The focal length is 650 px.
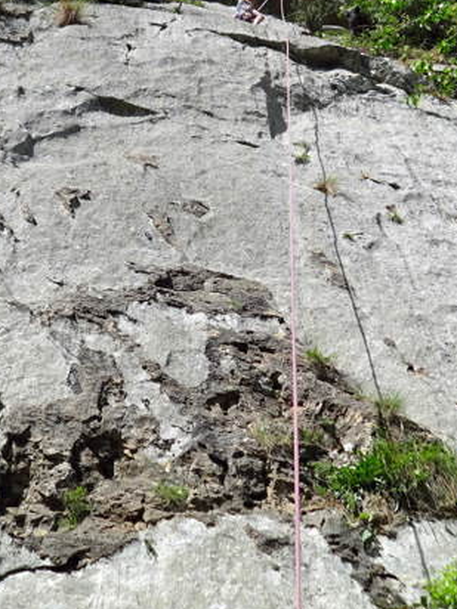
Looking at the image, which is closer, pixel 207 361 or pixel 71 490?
pixel 71 490

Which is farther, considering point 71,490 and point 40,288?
point 40,288

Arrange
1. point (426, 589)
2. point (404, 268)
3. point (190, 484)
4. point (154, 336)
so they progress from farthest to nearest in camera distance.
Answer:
point (404, 268), point (154, 336), point (190, 484), point (426, 589)

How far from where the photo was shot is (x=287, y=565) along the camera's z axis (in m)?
3.86

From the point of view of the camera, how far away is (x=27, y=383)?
442 centimetres

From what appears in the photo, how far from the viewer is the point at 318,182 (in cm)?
666

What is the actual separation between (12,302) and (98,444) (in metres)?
1.33

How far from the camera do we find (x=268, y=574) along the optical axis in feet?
12.3

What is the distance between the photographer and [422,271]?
5.97 m

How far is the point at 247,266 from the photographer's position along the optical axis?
222 inches

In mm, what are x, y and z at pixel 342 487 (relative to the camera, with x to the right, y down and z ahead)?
(736, 1163, 4350)

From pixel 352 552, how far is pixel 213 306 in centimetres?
206

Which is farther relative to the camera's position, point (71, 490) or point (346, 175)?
point (346, 175)

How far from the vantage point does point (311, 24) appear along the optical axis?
11.1 m

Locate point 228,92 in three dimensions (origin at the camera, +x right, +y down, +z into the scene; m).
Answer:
(0.00, -2.48, 7.31)

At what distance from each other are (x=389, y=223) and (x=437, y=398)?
205 cm

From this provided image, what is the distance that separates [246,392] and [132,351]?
88cm

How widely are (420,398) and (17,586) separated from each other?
300 centimetres

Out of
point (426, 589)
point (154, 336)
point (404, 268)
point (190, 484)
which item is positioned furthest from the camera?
point (404, 268)

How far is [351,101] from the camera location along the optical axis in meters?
7.86

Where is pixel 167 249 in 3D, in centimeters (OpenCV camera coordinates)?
(-53, -49, 558)

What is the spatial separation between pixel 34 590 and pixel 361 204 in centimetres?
454

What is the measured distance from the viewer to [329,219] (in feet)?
20.6
